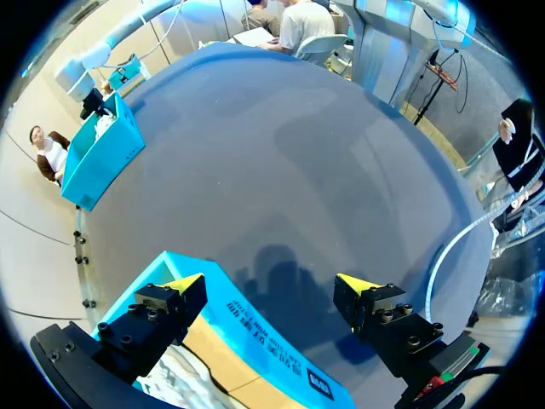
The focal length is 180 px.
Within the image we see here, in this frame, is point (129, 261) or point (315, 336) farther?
point (129, 261)

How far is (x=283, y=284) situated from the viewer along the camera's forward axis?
10.83 inches

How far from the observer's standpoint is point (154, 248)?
31.2cm

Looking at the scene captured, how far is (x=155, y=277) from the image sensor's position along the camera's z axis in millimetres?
164

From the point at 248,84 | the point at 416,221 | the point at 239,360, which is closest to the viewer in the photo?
the point at 239,360

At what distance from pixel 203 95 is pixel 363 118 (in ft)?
1.602

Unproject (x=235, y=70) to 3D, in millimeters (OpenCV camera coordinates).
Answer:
(-133, -518, 520)

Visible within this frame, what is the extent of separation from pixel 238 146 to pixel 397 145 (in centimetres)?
39.1

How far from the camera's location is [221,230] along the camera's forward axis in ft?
1.031

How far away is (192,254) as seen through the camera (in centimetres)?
30.3

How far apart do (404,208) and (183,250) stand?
17.74 inches

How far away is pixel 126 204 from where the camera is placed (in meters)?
0.357

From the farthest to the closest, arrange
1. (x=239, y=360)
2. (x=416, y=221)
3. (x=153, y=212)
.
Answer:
(x=153, y=212)
(x=416, y=221)
(x=239, y=360)

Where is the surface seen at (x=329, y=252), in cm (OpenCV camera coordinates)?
(9.9, 7.4, 28.6)

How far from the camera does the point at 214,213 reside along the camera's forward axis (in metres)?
0.327

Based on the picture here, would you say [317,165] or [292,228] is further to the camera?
[317,165]

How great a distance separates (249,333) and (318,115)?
46.0cm

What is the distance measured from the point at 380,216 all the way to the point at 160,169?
1.643 ft

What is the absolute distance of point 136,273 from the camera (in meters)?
0.296

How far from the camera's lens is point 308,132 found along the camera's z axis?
37.7 cm

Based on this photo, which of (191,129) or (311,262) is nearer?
(311,262)

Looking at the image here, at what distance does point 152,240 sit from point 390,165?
1.788ft

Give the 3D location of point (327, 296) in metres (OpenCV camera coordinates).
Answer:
(0.093, 0.144, 0.261)
